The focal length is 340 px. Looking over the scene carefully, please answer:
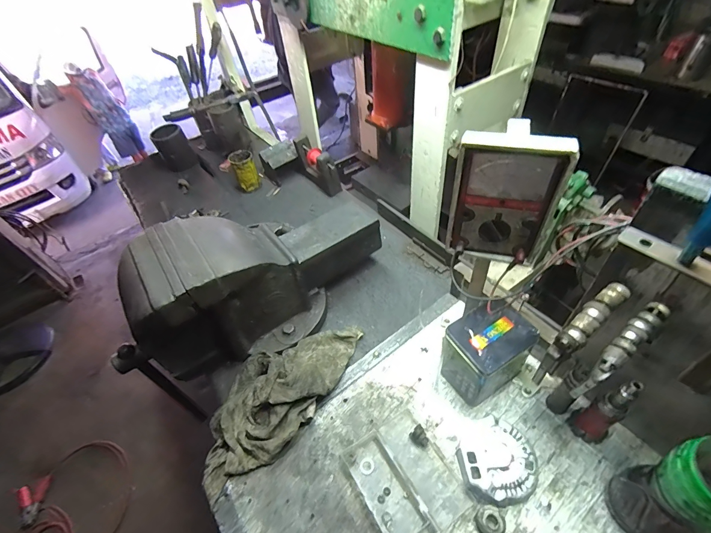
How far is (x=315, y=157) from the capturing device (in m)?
1.035

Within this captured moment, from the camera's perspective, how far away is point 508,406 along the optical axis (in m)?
0.590

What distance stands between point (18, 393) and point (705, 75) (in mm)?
3783

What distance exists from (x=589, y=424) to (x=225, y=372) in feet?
2.140

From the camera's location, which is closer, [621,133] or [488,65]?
[488,65]

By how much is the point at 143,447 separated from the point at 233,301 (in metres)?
1.223

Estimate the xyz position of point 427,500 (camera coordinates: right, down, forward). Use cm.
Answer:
(10.8, 34.8, 50.8)

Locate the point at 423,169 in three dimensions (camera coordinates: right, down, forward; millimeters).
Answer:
(187, -268, 943)

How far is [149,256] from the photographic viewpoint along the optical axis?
1.852 feet

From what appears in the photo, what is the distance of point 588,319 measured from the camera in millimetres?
389

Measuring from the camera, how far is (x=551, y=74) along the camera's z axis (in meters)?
2.293

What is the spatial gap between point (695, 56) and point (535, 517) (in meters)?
2.440

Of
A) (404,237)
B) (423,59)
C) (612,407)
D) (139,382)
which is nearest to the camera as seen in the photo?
(612,407)

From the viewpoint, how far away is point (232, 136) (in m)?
1.245

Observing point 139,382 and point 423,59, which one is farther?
point 139,382

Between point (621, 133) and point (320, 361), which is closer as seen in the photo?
point (320, 361)

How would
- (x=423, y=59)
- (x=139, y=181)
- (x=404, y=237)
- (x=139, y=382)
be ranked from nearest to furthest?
(x=423, y=59), (x=404, y=237), (x=139, y=181), (x=139, y=382)

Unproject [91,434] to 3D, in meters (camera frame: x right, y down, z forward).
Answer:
(-1.107, 0.706, 1.433)

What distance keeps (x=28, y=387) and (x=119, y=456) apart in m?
0.603

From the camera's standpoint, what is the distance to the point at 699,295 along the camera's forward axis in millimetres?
358

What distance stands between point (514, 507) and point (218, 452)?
475 millimetres

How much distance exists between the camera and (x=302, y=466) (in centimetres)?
55.9

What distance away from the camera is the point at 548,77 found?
2322 mm
